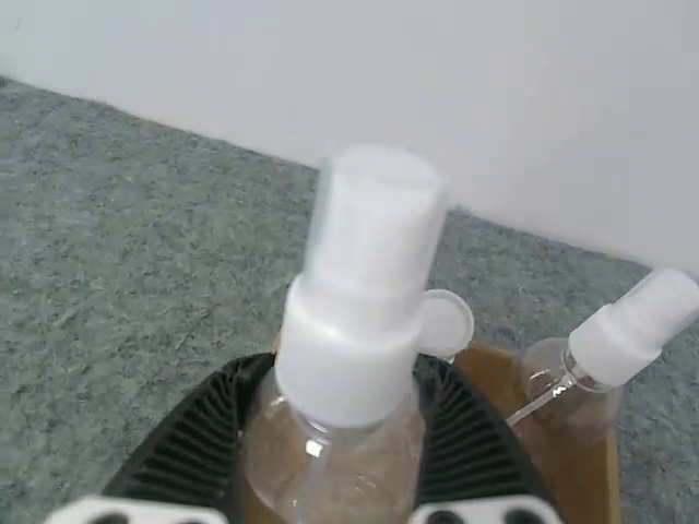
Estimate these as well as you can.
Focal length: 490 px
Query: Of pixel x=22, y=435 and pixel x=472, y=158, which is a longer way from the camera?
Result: Pixel x=472, y=158
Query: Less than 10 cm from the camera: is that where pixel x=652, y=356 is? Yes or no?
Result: No
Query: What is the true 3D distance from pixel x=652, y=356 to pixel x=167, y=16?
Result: 34.8 cm
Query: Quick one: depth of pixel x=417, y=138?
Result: 34.5 cm
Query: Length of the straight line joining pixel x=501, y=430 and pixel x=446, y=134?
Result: 26.9 cm
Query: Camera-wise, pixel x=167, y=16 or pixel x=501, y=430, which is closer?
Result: Pixel x=501, y=430
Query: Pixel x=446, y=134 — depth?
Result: 33.6 cm
